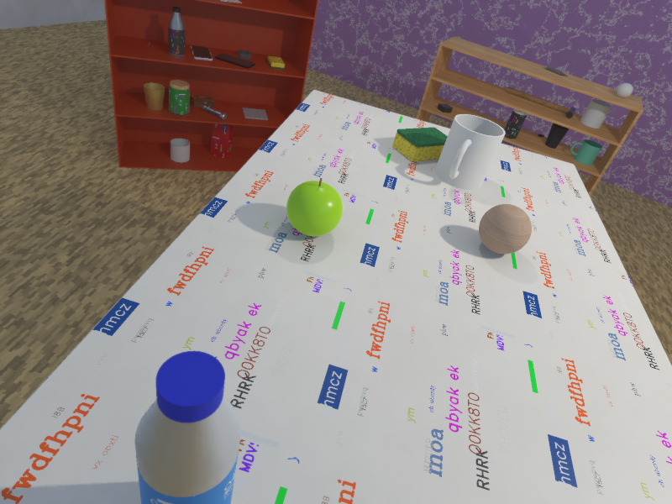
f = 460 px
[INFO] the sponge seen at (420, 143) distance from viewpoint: 0.79 m
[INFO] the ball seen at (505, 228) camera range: 0.59 m
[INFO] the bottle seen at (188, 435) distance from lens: 0.21 m
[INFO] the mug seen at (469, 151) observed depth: 0.72 m
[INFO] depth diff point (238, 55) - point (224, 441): 1.83 m
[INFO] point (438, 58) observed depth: 2.05 m
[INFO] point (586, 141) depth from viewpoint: 2.03 m
